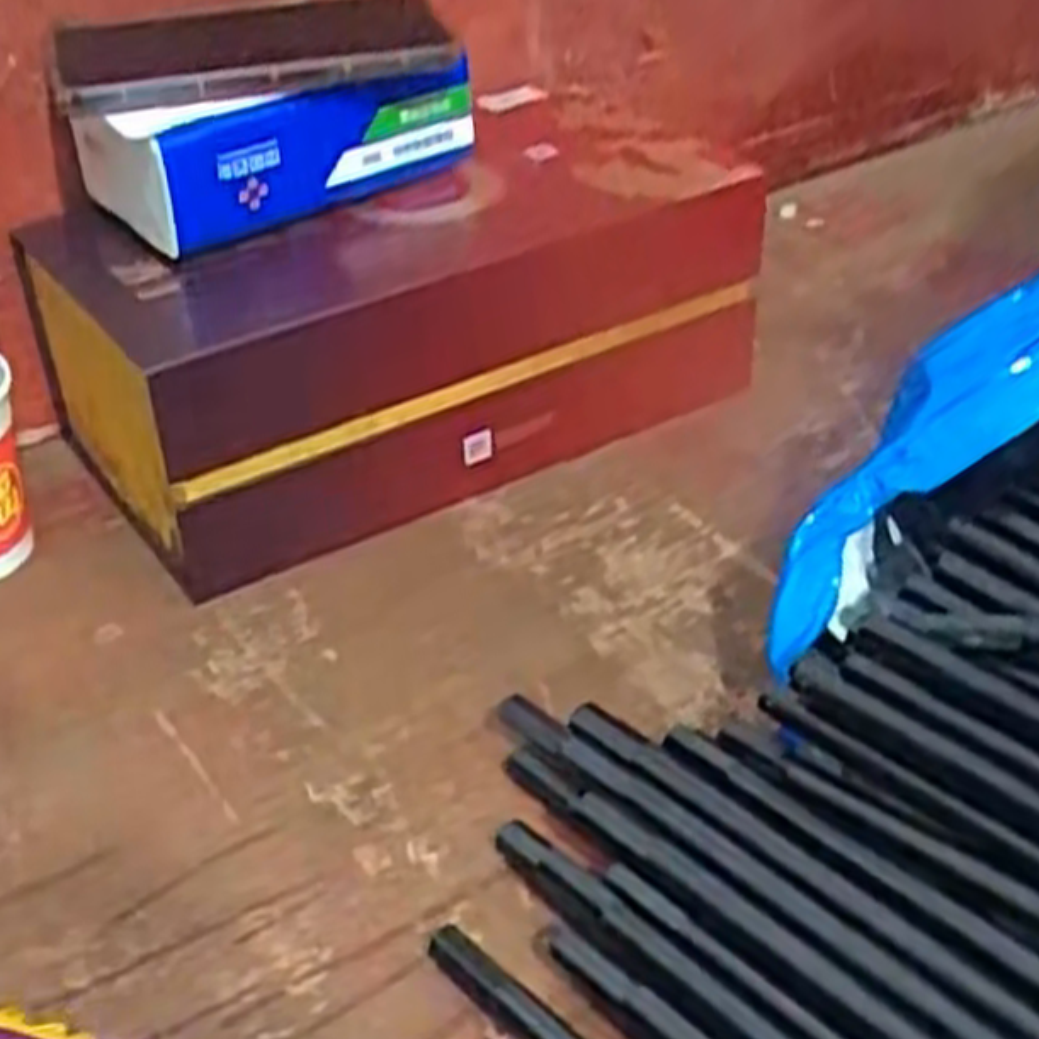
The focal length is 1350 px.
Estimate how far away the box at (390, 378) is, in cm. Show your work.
Edges: (57, 419), (764, 220)
True size ≈ 34.4 cm
Size in the image = √((764 − 57)² + (419 − 220)²) = 734 px
Depth = focal length × true size ÷ size in the image = 1350 × 34.4 ÷ 734 = 63.3 cm
